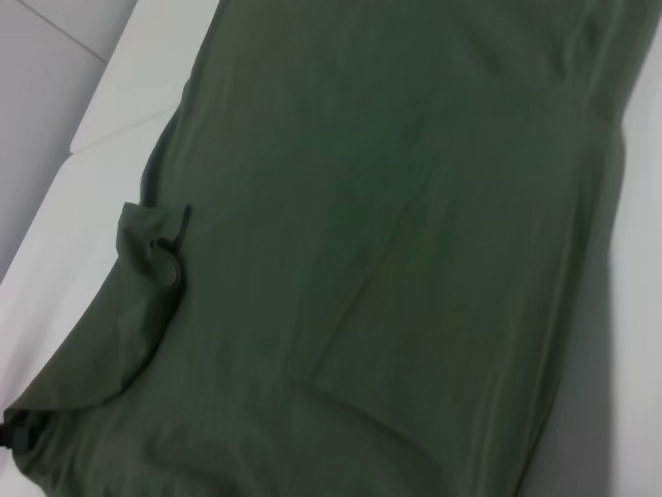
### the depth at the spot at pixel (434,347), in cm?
29.8 cm

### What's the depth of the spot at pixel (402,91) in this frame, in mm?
408 mm

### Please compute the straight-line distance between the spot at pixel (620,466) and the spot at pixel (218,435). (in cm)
23.6 cm

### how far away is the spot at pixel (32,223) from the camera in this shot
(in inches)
33.9 in

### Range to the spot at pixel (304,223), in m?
0.417 m

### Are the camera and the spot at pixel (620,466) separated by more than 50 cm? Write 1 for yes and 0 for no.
0

